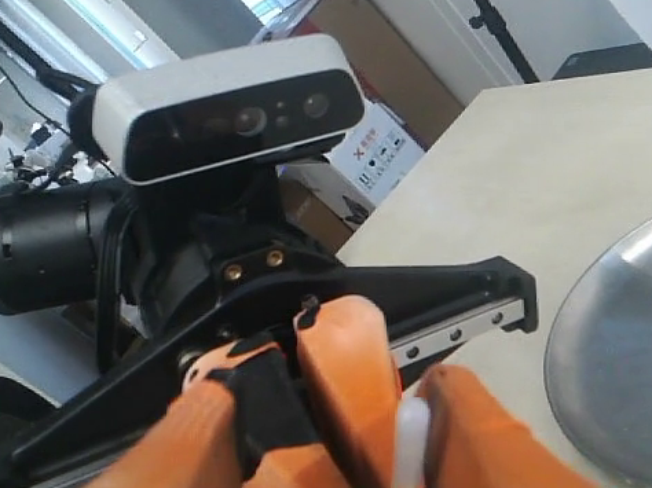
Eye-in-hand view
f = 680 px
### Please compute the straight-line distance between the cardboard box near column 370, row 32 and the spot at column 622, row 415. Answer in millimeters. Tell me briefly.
Somewhere around 2160 mm.

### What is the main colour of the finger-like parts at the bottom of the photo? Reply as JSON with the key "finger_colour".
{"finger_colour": "orange"}

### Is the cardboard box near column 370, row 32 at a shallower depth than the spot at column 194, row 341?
no

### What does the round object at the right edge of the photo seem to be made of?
It seems to be made of shiny, silvery metal.

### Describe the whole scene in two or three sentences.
Black robotic hardware with orange finger-like parts fills the foreground, with a pale camera unit mounted above it. To the right is a light-coloured tabletop with a shiny round object partly in view. Boxes, cables and other clutter are visible in the background.

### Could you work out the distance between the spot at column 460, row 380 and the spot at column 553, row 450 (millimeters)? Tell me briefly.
Roughly 439 mm.

